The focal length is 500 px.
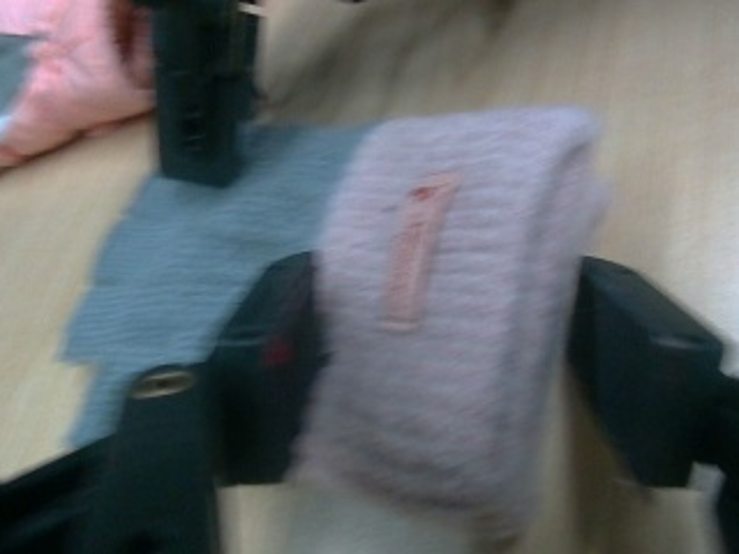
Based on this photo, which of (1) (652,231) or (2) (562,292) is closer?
(2) (562,292)

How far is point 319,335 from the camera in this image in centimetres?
9.9

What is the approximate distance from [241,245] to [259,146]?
3.7cm

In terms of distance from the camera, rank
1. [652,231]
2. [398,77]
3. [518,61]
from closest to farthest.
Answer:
1. [652,231]
2. [518,61]
3. [398,77]

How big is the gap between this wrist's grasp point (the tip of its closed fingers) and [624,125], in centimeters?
7.1

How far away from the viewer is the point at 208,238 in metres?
0.16

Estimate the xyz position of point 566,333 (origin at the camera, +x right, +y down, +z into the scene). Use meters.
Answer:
(0.037, 0.011, 0.091)

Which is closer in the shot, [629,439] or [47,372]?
[629,439]

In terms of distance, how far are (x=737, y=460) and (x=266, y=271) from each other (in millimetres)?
82

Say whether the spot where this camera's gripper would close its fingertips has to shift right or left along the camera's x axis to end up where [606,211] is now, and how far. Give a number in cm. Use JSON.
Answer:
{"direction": "right", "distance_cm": 4.1}

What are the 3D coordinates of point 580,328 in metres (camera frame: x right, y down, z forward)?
(0.038, 0.009, 0.088)

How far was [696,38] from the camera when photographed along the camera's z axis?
131mm

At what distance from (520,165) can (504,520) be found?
0.06 metres

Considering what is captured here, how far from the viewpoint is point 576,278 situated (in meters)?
0.09

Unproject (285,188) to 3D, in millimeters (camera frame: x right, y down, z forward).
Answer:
(-26, -27, 156)

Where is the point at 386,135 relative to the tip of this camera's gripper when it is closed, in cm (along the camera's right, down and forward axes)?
(-1.2, -4.0, 0.2)

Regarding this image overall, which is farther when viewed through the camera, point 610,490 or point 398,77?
point 398,77

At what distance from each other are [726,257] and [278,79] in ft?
0.57

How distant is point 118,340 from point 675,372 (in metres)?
0.15

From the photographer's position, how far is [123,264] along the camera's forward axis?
0.18 m

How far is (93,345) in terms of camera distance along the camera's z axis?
167mm

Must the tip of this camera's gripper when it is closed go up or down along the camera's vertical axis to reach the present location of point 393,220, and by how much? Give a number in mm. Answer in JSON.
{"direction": "up", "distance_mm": 19}

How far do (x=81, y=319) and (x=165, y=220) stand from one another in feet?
0.14

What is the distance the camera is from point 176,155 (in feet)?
0.51

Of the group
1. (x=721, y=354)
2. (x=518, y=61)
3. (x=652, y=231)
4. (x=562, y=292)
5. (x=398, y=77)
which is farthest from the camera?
(x=398, y=77)

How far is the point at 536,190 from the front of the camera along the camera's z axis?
0.09 m

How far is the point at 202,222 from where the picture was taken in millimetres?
166
